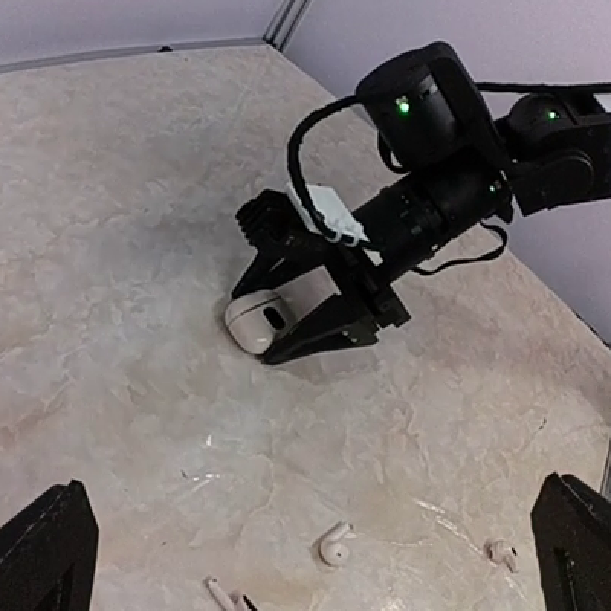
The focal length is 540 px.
1. Based on the wrist camera, what up or down move of the end effector aligns it with the earbud near (332,550)? I need it in centimetres. Tell me briefly.
It's 20.6 cm down.
